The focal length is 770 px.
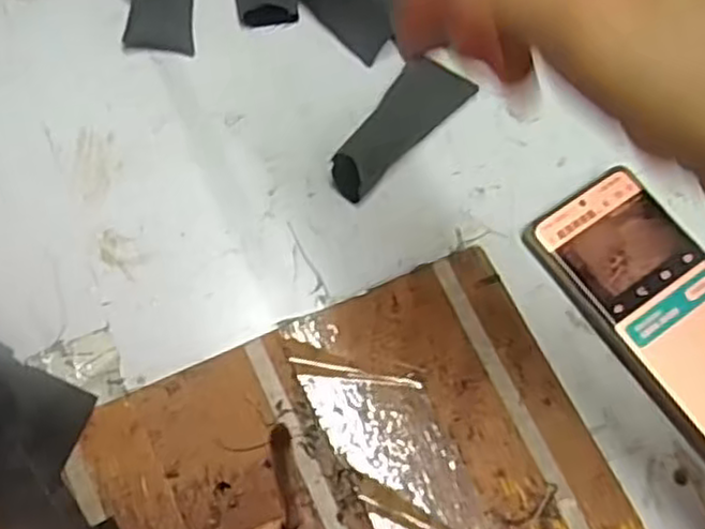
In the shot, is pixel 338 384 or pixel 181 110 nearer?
pixel 338 384

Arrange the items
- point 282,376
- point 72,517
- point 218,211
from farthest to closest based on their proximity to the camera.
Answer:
1. point 218,211
2. point 282,376
3. point 72,517

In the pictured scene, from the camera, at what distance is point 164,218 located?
1.384ft

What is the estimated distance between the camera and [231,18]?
0.474 meters

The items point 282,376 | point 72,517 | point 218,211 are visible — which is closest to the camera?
point 72,517

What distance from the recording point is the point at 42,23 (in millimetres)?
462

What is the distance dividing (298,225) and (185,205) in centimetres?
6.4

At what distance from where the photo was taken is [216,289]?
41.1cm

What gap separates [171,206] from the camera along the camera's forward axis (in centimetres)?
42.5

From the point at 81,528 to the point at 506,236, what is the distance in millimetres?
266

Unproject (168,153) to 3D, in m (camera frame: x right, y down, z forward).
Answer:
(-0.106, -0.064, 0.437)

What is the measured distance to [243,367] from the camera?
384 mm

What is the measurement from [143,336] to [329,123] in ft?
0.539

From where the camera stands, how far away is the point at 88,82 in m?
0.449

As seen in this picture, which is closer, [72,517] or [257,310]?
[72,517]

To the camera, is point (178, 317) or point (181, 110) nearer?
point (178, 317)

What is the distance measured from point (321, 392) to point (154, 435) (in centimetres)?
8.4

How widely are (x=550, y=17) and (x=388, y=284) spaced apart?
0.230 meters

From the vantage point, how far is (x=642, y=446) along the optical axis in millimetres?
401

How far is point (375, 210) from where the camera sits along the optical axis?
43.6 cm

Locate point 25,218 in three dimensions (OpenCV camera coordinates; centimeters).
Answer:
(-18.0, -2.5, 41.4)

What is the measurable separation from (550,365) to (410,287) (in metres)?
0.082

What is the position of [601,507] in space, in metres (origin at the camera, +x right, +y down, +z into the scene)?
(0.119, 0.116, 0.378)
